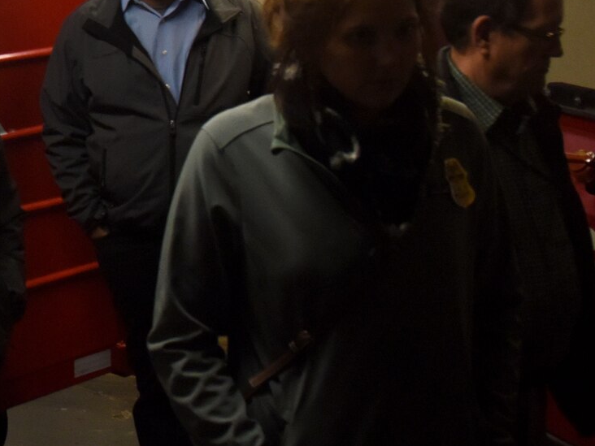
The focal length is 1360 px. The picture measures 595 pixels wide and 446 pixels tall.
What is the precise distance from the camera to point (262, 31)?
4283 millimetres

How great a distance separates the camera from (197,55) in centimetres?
409

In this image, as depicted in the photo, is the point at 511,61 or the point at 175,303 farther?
the point at 511,61

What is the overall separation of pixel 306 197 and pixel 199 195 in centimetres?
18

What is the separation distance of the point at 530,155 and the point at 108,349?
2.18m

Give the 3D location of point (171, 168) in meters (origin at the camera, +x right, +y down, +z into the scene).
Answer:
(-0.37, -0.16, 3.97)

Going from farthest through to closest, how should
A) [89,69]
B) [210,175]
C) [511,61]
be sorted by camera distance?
[89,69] → [511,61] → [210,175]

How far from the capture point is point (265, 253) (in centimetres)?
218

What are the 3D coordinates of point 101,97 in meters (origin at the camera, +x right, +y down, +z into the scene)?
(-0.58, -0.37, 4.03)

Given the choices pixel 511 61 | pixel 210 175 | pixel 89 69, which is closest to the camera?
pixel 210 175

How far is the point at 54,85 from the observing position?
4113 mm

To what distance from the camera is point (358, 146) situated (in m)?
2.18

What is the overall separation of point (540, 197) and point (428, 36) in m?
0.61

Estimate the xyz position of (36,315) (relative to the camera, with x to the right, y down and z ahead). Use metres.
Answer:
(-0.83, 0.30, 4.31)

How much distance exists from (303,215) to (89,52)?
206 centimetres

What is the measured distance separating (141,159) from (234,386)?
5.99 feet

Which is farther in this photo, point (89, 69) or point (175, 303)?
point (89, 69)

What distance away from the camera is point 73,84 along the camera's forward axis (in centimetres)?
408

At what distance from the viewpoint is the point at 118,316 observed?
434 centimetres

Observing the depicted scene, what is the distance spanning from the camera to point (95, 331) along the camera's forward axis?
14.9 ft

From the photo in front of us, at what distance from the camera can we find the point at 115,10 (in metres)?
4.10

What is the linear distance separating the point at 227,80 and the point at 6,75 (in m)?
0.76

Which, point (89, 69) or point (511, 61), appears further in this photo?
point (89, 69)
